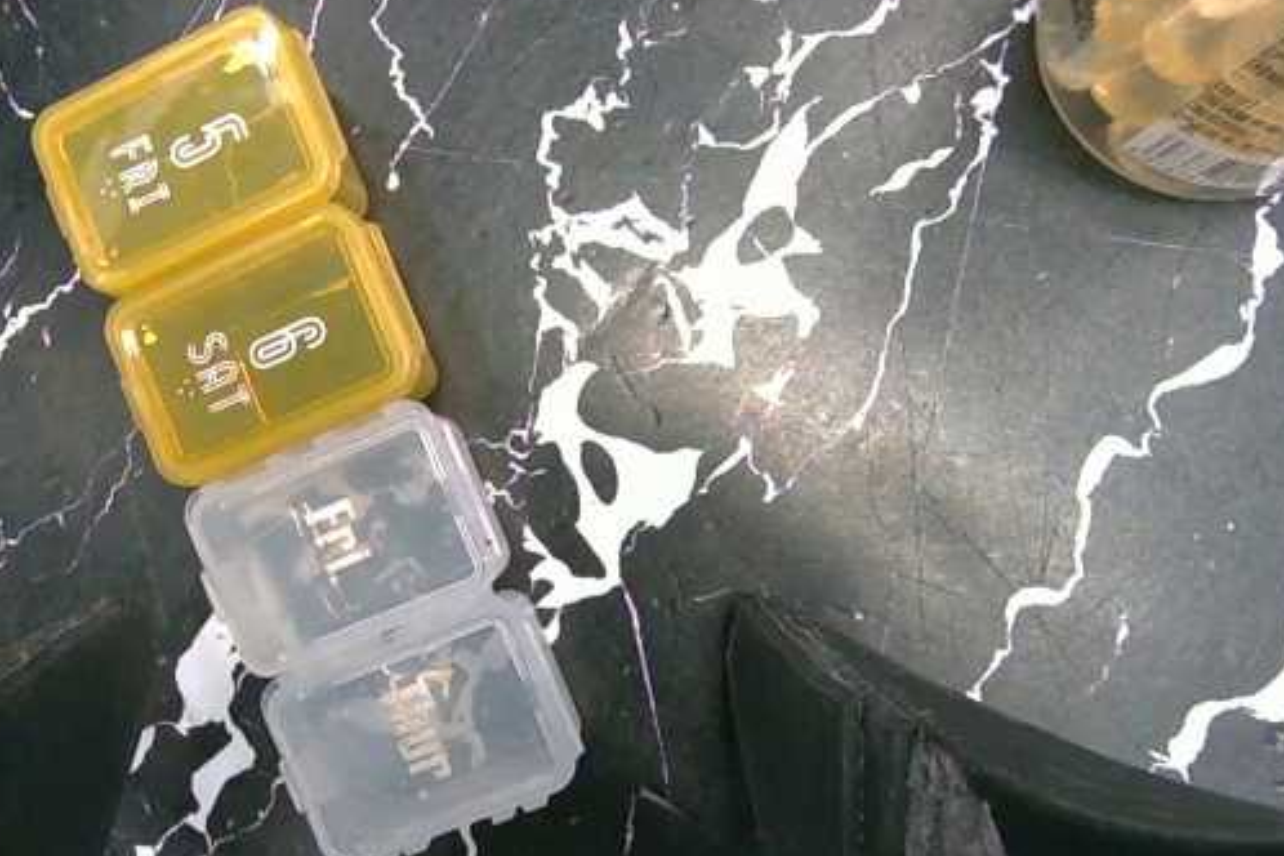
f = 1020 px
Q1. length the pill box @ 202,145 please
Give it in millimeters. Leave out the unit.
A1. 42

Q2. Set the gripper width for the pill box @ 202,145: how wide is it in millimeters? Leave out the unit.
A2. 29

Q3. What's the distance from my viewpoint to the pill box @ 202,145 in millimeters? Leave out the unit.
A3. 139

